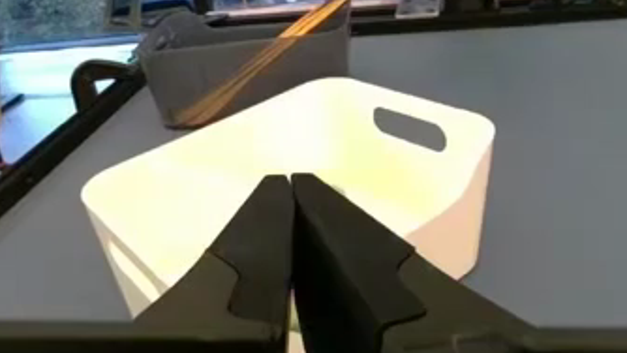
Is the white bin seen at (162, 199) within a radius of 600 mm around the gripper fingertips? Format: JSON
Answer:
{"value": true}
